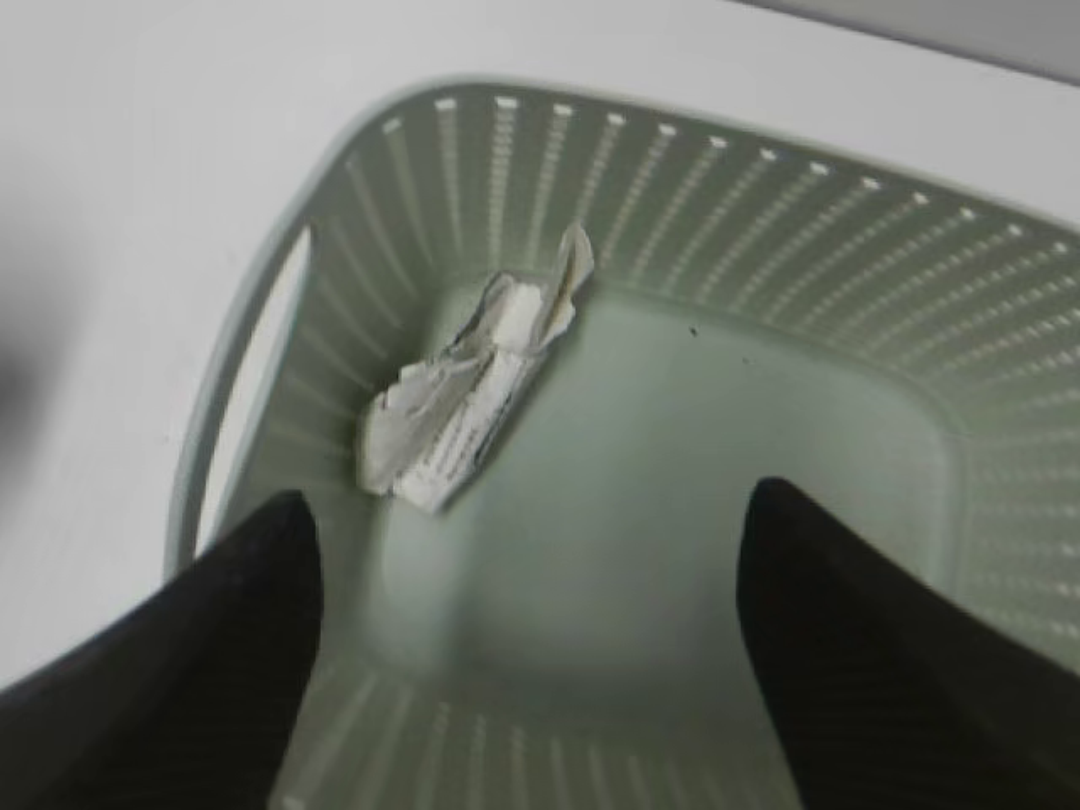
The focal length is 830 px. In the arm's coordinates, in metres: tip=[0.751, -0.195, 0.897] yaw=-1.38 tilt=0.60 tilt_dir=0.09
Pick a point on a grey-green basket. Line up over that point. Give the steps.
Grey-green basket: pixel (675, 203)
Where the gripper would land: (499, 532)
Error right in the image ≈ 0.038 m
Error up in the image ≈ 0.074 m
Image right, in the arm's axes = (cos(yaw), sin(yaw)) = (cos(-1.38), sin(-1.38)) = (0.190, -0.982)
Image up, in the arm's axes = (-sin(yaw), cos(yaw)) = (0.982, 0.190)
Move = error right × image right + error up × image up = 0.038 × (0.190, -0.982) + 0.074 × (0.982, 0.190) = (0.080, -0.023) m
Goal = tip + move = (0.751, -0.195) + (0.080, -0.023) = (0.831, -0.218) m
Distance to move = √(0.080² + (-0.023)²) = 0.083 m
Lined up before moving (within 0.02 m)? 0.083 ≥ 0.02, so no
